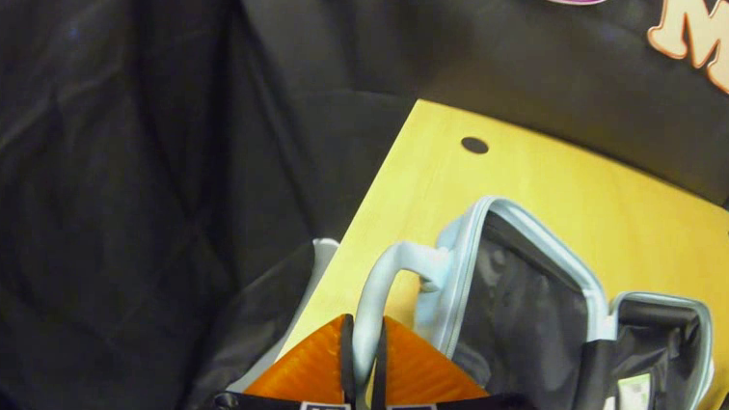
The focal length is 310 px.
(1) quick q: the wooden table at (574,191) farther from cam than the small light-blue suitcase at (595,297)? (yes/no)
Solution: yes
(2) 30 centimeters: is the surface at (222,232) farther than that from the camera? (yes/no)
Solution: yes
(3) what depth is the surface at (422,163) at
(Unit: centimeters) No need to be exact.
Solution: 49 centimeters
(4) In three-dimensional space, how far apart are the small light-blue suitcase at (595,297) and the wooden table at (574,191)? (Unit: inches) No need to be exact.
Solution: 11 inches
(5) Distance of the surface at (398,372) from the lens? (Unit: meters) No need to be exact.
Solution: 0.09 meters
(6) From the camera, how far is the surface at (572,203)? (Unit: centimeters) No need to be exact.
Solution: 45 centimeters
